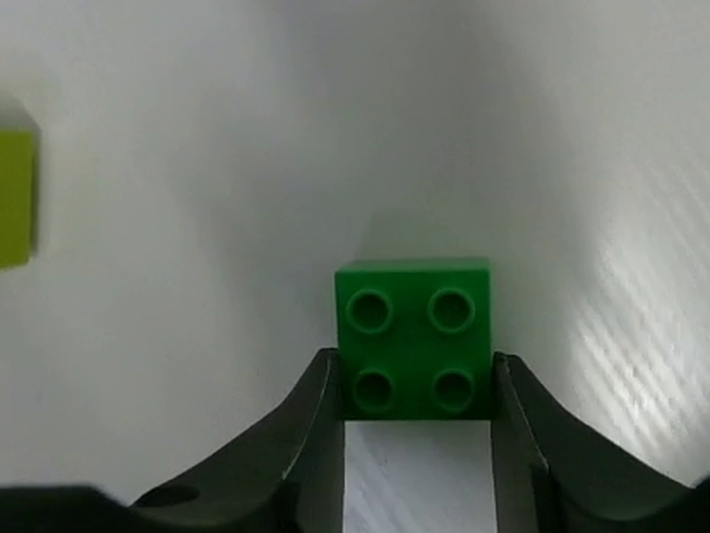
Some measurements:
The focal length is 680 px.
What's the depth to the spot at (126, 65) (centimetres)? 16.2 cm
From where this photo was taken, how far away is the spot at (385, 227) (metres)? 0.154 m
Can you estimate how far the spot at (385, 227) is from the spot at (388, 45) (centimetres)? 4.0 cm
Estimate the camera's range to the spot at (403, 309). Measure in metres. 0.135 m
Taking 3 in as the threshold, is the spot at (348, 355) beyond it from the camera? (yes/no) Yes
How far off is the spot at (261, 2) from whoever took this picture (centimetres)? 15.4 cm
